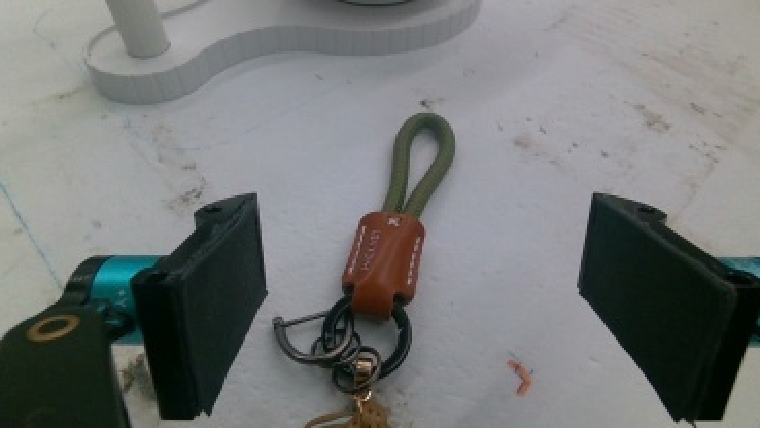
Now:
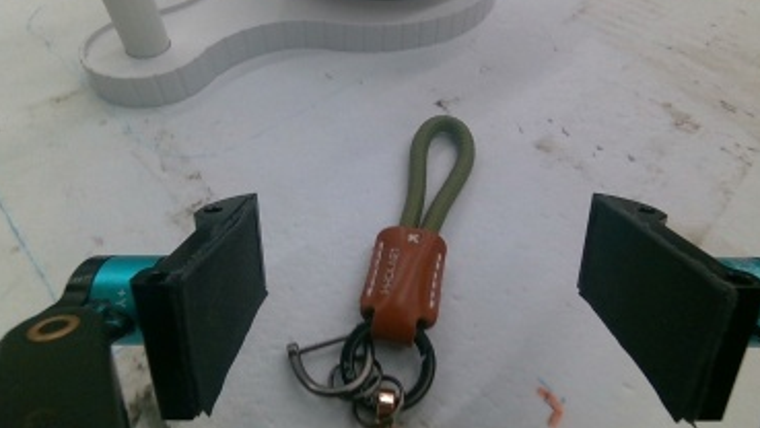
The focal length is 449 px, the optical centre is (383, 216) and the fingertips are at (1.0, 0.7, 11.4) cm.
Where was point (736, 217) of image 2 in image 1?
[701, 208]
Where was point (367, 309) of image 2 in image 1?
[348, 285]
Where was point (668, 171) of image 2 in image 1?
[638, 166]
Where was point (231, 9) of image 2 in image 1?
[228, 14]
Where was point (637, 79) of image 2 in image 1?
[612, 82]
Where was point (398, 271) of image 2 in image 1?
[379, 251]
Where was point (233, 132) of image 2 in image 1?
[227, 127]
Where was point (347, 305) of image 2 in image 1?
[330, 285]
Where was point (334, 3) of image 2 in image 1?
[326, 9]
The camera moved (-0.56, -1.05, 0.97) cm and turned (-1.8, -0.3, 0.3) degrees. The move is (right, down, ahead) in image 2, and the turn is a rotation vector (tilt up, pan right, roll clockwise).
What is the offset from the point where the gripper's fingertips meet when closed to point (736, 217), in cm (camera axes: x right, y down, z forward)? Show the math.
In image 1: (701, 208)
Lens distortion: small
Corrected for the turn = (701, 208) rotated by (1.8, 0.3, -0.3) degrees = (705, 192)
Disparity in x = 705 - 736 = -31 px
Pixels from centre = 705 - 383 = 322 px
Depth = (focal length * move right - pixels from centre * move ahead) / disparity = (449 * (-0.56) - 322 * 0.97) / (-31) = (-251.44 - 312.34) / (-31) = -563.78 / (-31) = 18.2 cm
Right of the camera: about 14.5 cm
Down from the camera: about 0.0 cm
Offset = (right, down, depth) - fingertips = (14.5, 0.0, 18.2) - (1.0, 0.7, 11.4) = (13.5, -0.7, 6.8) cm
Is that point where the fingertips would close? no
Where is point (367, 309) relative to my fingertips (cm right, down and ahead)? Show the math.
In image 1: (348, 285)
Lens distortion: small
Corrected for the turn = (348, 285) rotated by (1.8, 0.3, -0.3) degrees = (351, 271)
Disparity in y = 271 - 309 = -38 px
Pixels from centre = 271 - 216 = 55 px
Depth = (focal length * move down - pixels from centre * move ahead) / disparity = (449 * (-1.05) - 55 * 0.97) / (-38) = (-471.45 - 53.35) / (-38) = -524.8 / (-38) = 13.8 cm
Right of the camera = (x - centre x) * depth / focal length = (367 - 383) * 13.8 / 449 = -0.5 cm
Down from the camera = (y - centre y) * depth / focal length = (309 - 216) * 13.8 / 449 = 2.9 cm
Offset = (right, down, depth) - fingertips = (-0.5, 2.9, 13.8) - (1.0, 0.7, 11.4) = (-1.5, 2.2, 2.4) cm
Is that point where the fingertips would close? no
